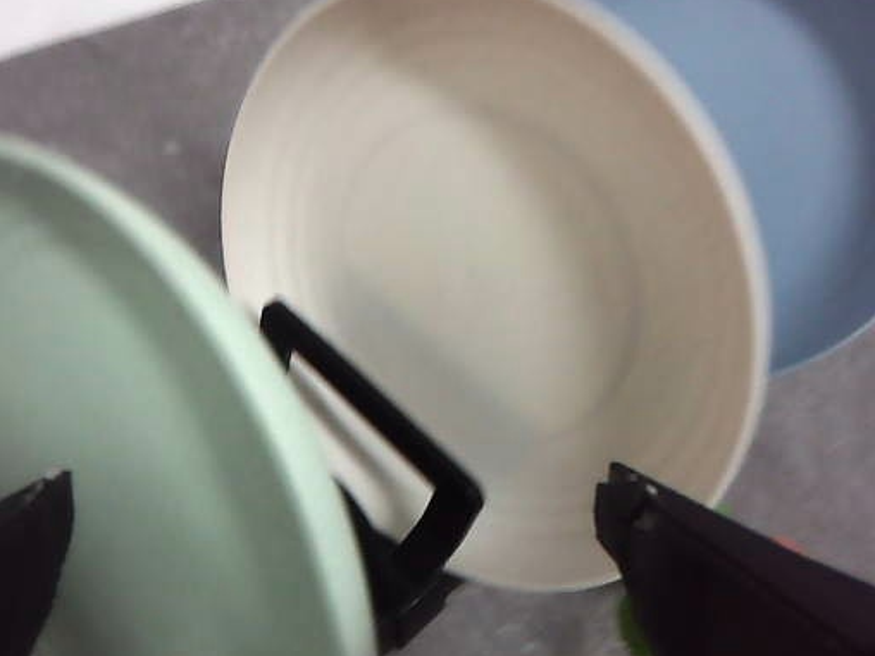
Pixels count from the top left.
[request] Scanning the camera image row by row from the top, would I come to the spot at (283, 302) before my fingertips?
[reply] Yes.
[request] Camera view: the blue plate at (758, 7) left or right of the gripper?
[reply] Right!
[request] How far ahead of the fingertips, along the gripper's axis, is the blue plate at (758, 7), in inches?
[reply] 10.2 inches or so.
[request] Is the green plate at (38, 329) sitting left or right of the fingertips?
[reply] Left!
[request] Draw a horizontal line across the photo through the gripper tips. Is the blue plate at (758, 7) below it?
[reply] No.
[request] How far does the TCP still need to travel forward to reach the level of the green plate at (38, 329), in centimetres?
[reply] About 9.2 centimetres along the axis.
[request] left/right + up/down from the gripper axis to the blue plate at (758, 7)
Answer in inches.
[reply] It's 7.2 inches to the right and 3.4 inches up in the gripper's frame.
